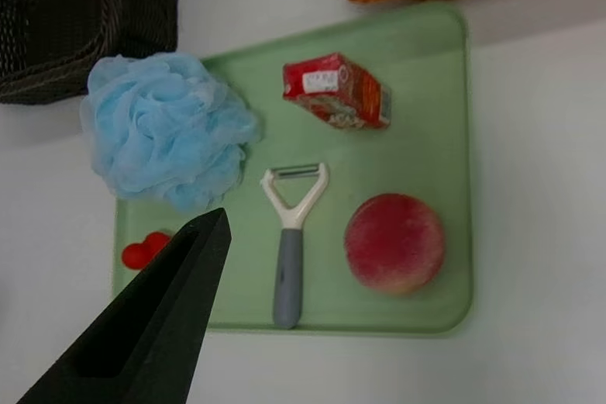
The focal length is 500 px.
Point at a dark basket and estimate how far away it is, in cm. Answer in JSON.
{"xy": [23, 22], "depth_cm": 62.9}
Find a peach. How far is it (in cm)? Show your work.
Position in the image: (395, 237)
Edge pixels: (394, 194), (394, 294)
Apparent size = 294 − 194 = 100 px
Real size ≈ 6.9 cm
Distance = focal length × real size ÷ apparent size = 500 × 6.9 ÷ 100 = 34.5 cm
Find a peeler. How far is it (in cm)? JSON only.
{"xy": [292, 214], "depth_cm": 43.2}
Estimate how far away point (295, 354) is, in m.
0.435
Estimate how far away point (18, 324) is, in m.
0.592
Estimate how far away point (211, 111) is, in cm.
40.8
